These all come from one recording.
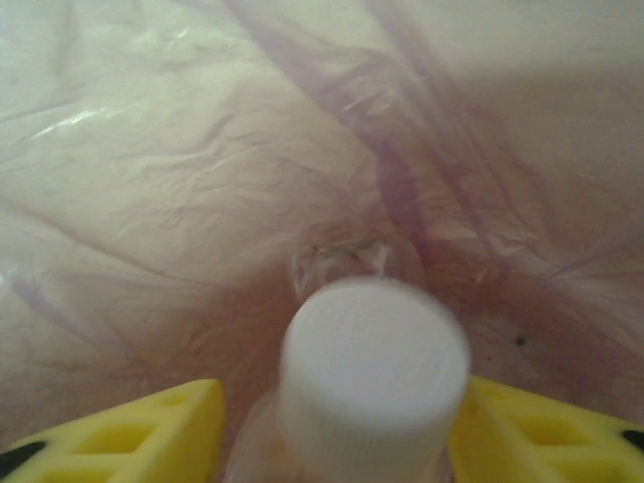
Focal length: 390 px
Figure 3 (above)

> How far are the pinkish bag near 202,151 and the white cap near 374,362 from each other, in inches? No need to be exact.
3 inches
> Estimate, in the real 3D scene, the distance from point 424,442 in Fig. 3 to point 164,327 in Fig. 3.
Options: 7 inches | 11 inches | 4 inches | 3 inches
4 inches
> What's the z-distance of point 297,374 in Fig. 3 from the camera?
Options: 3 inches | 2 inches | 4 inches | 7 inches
3 inches
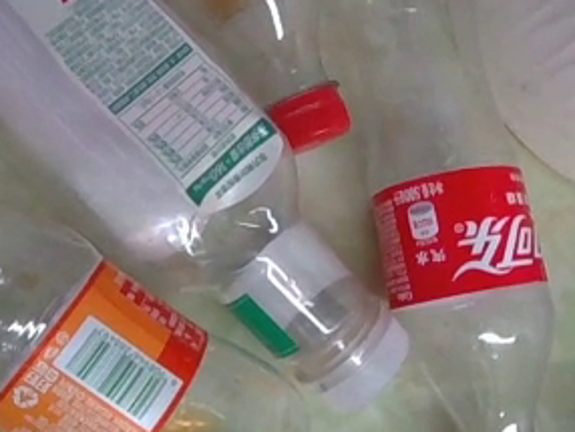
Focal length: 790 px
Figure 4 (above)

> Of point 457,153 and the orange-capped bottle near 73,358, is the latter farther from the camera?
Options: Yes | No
No
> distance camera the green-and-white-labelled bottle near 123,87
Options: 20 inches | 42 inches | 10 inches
10 inches
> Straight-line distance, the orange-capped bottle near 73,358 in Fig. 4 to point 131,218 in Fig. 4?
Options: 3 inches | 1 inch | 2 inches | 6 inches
2 inches
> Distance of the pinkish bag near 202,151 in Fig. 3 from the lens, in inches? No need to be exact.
5 inches
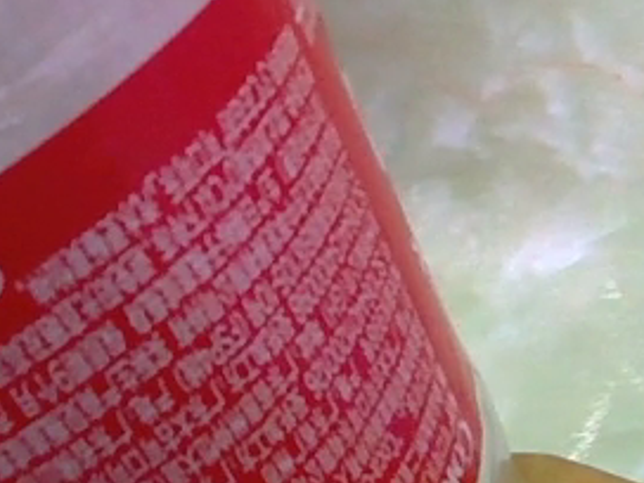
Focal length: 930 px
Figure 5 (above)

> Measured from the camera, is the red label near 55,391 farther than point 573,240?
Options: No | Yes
No
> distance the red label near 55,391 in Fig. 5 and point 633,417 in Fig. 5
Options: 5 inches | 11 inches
5 inches
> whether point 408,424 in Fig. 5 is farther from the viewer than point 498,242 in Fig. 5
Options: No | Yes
No
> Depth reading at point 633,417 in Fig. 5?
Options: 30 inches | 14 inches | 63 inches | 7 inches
7 inches
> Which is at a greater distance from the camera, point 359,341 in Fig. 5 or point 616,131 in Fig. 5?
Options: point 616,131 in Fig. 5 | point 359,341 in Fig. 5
point 616,131 in Fig. 5
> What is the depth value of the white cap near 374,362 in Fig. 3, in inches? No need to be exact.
3 inches
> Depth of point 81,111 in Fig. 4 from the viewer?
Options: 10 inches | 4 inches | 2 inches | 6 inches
10 inches
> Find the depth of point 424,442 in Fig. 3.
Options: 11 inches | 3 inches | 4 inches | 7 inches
3 inches
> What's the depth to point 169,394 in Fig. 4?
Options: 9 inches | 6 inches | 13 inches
9 inches
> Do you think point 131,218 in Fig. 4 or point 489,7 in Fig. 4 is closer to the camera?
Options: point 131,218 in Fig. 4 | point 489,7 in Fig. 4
point 131,218 in Fig. 4
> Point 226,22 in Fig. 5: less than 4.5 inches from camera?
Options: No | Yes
Yes
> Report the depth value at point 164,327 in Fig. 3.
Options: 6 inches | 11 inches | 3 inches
6 inches
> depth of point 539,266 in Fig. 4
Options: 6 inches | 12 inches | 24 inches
12 inches
